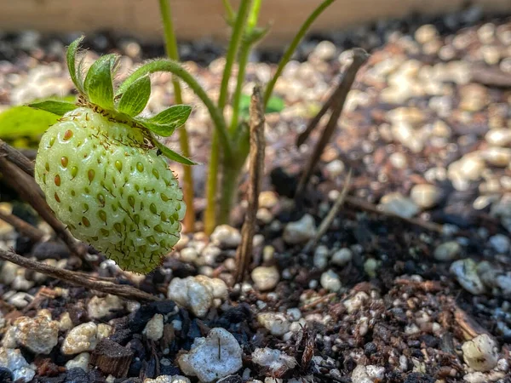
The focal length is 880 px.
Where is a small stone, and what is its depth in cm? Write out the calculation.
Pixel: (197, 293)
Opposite edges: (168, 293), (226, 293)
Span in the image = 226 - 168 = 58 px
Physical span ~ 1.0 cm
Depth = focal length * physical span / span in the image = 880 * 1.0 / 58 = 15.2 cm
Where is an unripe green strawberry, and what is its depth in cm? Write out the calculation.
Pixel: (112, 168)
Opposite edges: (78, 40), (140, 271)
Span in the image = sqrt((140 - 78)**2 + (271 - 40)**2) = 239 px
Physical span ~ 3.5 cm
Depth = focal length * physical span / span in the image = 880 * 3.5 / 239 = 12.9 cm
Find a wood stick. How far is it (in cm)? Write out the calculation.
Pixel: (252, 183)
Opposite edges: (240, 280), (259, 88)
Span in the image = sqrt((259 - 240)**2 + (280 - 88)**2) = 193 px
Physical span ~ 3.4 cm
Depth = focal length * physical span / span in the image = 880 * 3.4 / 193 = 15.5 cm
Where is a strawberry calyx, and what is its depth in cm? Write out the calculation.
Pixel: (119, 100)
Opposite edges: (68, 71), (194, 162)
Span in the image = sqrt((194 - 68)**2 + (162 - 71)**2) = 155 px
Physical span ~ 2.3 cm
Depth = focal length * physical span / span in the image = 880 * 2.3 / 155 = 13.1 cm
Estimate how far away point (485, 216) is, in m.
0.18
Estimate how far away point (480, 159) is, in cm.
20.3
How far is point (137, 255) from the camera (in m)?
0.13
